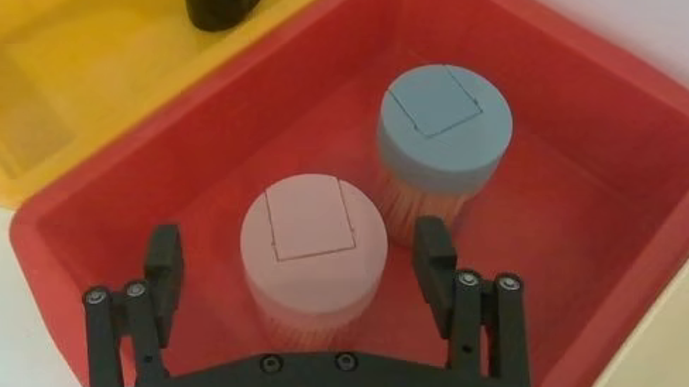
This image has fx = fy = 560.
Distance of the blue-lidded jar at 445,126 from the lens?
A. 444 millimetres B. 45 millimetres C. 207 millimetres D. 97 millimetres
C

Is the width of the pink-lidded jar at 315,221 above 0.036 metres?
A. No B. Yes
B

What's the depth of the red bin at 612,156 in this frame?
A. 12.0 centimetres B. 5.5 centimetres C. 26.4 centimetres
C

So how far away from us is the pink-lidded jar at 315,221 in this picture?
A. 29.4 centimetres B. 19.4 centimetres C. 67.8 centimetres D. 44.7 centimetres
B

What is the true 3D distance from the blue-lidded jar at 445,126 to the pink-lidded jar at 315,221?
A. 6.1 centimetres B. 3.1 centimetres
A

